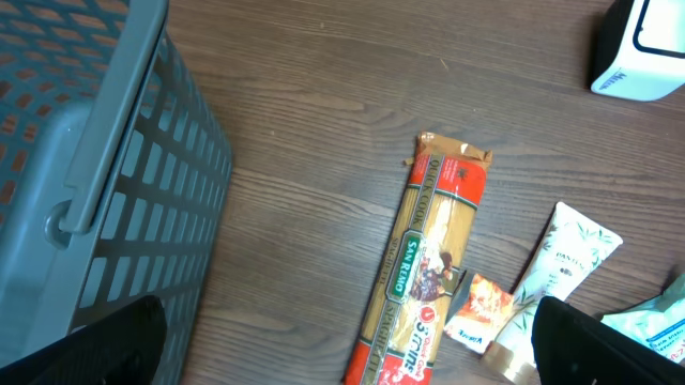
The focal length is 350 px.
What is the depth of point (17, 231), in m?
0.380
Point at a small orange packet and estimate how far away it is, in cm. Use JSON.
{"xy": [478, 313], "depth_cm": 37.1}
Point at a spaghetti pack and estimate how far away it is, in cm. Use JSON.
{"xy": [417, 281], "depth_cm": 37.2}
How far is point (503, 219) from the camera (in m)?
0.420
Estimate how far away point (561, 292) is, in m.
0.376
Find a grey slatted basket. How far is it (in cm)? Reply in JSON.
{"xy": [115, 149], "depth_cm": 15.9}
